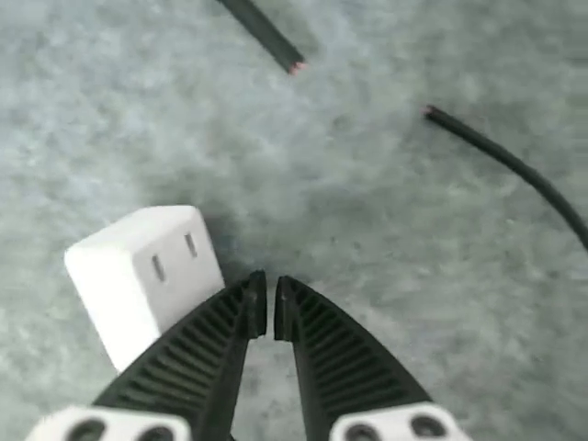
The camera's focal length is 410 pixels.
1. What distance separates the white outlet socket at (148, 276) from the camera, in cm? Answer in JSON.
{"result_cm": 9.5}
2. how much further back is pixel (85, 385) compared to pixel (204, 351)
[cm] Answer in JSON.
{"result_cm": 4.1}
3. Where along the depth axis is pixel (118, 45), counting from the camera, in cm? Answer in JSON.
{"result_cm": 10.7}
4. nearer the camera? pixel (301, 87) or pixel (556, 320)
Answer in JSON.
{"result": "pixel (301, 87)"}
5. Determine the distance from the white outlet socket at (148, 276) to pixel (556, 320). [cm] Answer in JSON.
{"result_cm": 12.2}
